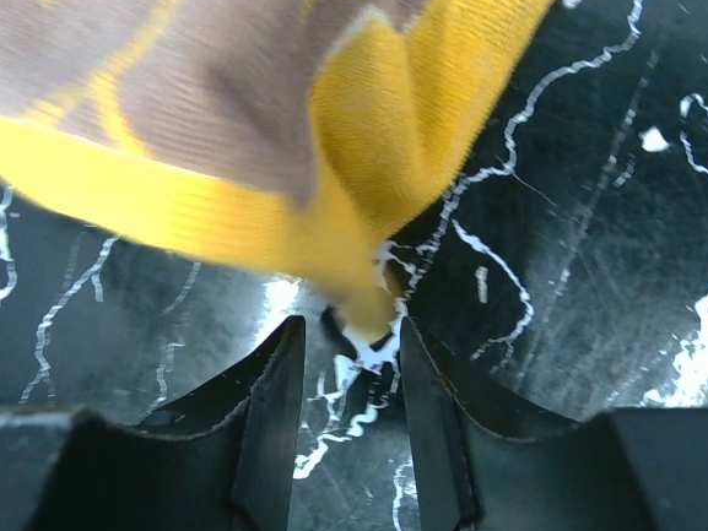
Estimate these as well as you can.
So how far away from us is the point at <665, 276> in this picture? It's roughly 14.1 cm from the lens.
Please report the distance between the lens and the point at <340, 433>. About 16.6 cm from the camera.
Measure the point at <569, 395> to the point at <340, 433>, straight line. It comes to 7.6 cm.
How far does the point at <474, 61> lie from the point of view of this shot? The camera is 13.9 cm from the point at <474, 61>.
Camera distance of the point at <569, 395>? Estimated at 14.9 cm.
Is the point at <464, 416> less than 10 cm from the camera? Yes.
